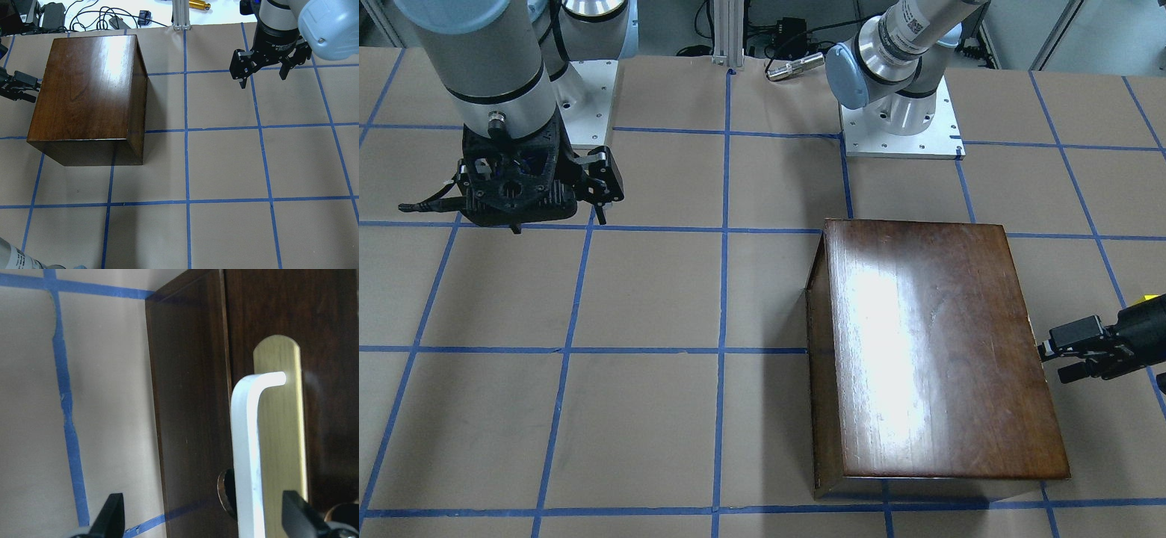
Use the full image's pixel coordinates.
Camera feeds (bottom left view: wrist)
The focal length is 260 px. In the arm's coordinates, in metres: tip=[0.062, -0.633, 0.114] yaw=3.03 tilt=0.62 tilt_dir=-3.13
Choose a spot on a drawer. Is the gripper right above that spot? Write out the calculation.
Drawer: at (331, 353)
Where the gripper would land: (121, 458)
Error right in the image ≈ 0.031 m
Error up in the image ≈ 0.083 m
Image right, in the arm's axes = (cos(yaw), sin(yaw)) = (cos(3.03), sin(3.03)) = (-0.994, 0.111)
Image up, in the arm's axes = (-sin(yaw), cos(yaw)) = (-0.111, -0.994)
Move = error right * image right + error up * image up = 0.031 * (-0.994, 0.111) + 0.083 * (-0.111, -0.994) = (-0.040, -0.079) m
Goal = tip + move = (0.062, -0.633) + (-0.040, -0.079) = (0.022, -0.712) m
Length of the move = sqrt((-0.040)^2 + (-0.079)^2) = 0.089 m
Lined up (within 0.02 m)? 0.089 >= 0.02, so no
